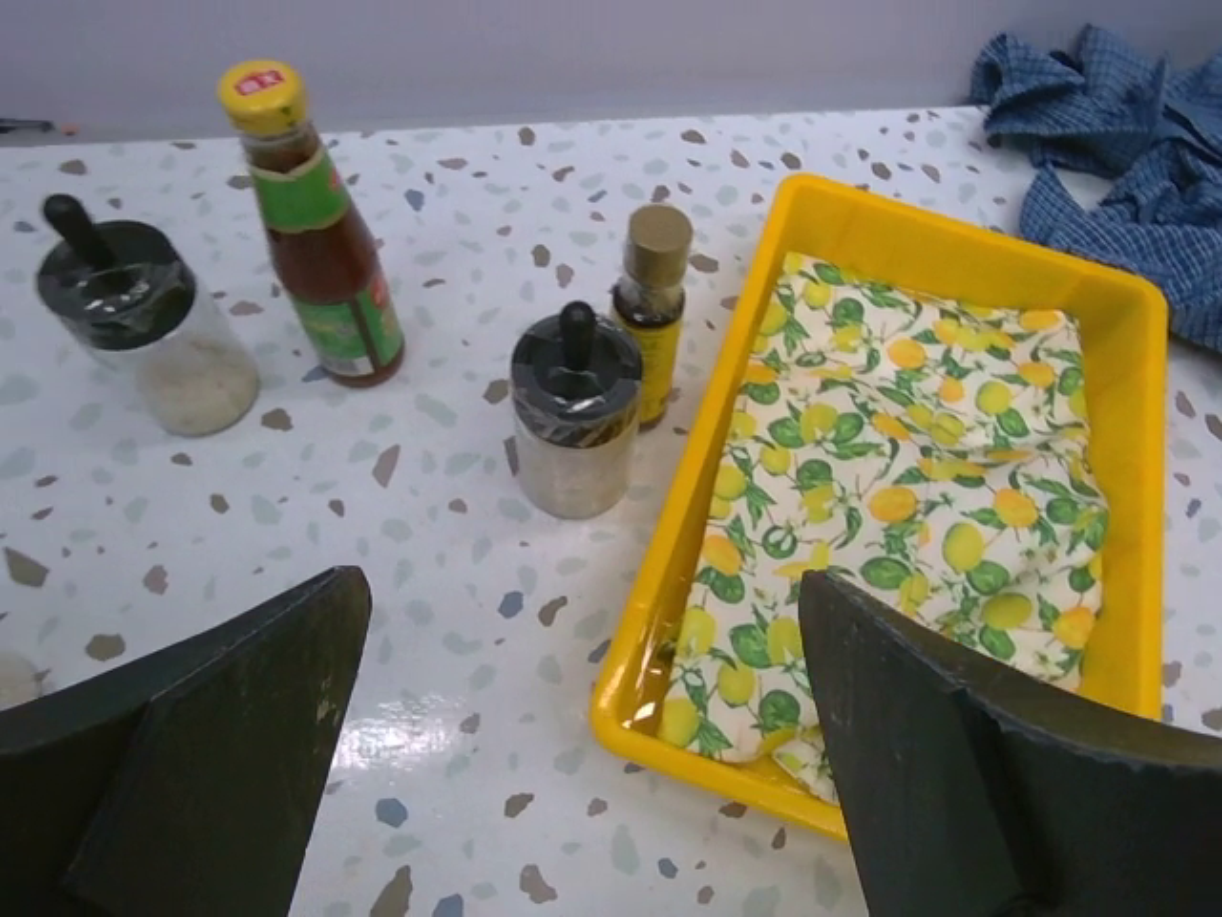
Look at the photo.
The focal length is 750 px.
> How much jaw opening does the round yellowish cap located at (264,100) require? In inches, please.
about 1.3 inches
> For a two-finger grasp, how wide is the tan cap located at (659,230)? In inches, please.
about 1.1 inches
> Distance from camera: which is greater, the slim amber bottle located at (325,253) or the round yellowish cap located at (264,100)?
the slim amber bottle
> Not the length, the width: how wide is the slim amber bottle located at (325,253)? In inches, please.
about 1.7 inches
> I'd like to know the distance between the slim amber bottle located at (325,253) and the round yellowish cap located at (264,100). In inches, please.
about 3.0 inches
